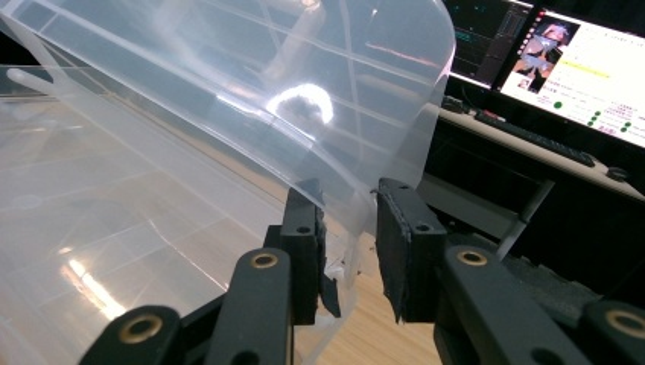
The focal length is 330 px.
Question: the camera and pixel (622, 239) more than 4 feet apart? Return a boolean.
Answer: True

Question: Which is closer to where the photo was taken from, pixel (625, 69) or pixel (556, 268)?
Answer: Pixel (625, 69)

Question: Please report the distance between the lens and pixel (498, 279).
Answer: Approx. 0.2 feet

